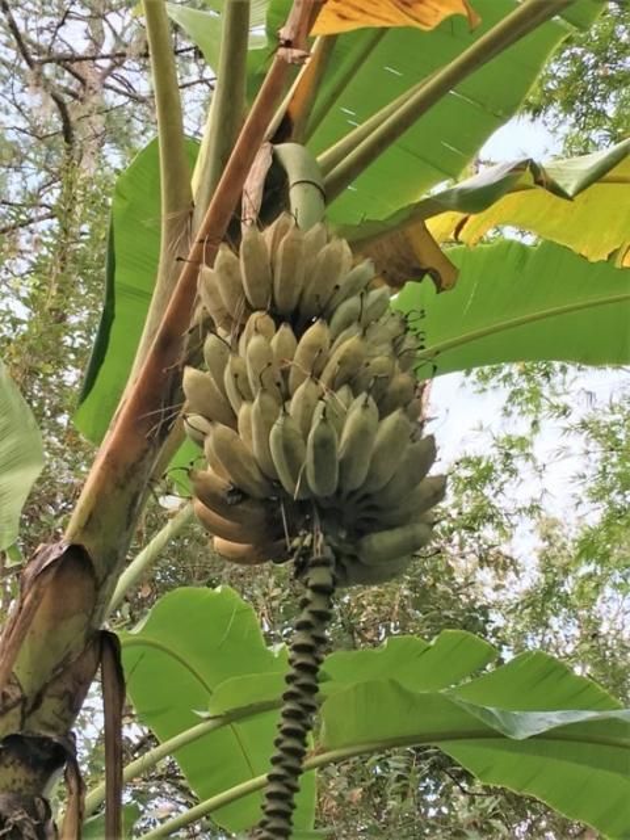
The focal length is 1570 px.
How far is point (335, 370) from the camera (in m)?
2.076
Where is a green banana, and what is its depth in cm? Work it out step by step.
Position in the image: (357, 442)
Edges: (347, 492), (366, 394)
Apparent span = sqrt((366 - 347)^2 + (492 - 394)^2) = 100 px
Real span ≈ 12.9 cm
Distance = focal length * real span / apparent span = 1570 * 12.9 / 100 = 202.5 cm
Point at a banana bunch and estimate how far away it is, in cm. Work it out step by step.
Position in the image: (309, 407)
Edges: (269, 229), (345, 583)
Apparent span = sqrt((345 - 269)^2 + (583 - 229)^2) = 362 px
Real span ≈ 48.8 cm
Distance = focal length * real span / apparent span = 1570 * 48.8 / 362 = 211.6 cm
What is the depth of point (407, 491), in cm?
212.4
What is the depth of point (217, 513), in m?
2.166
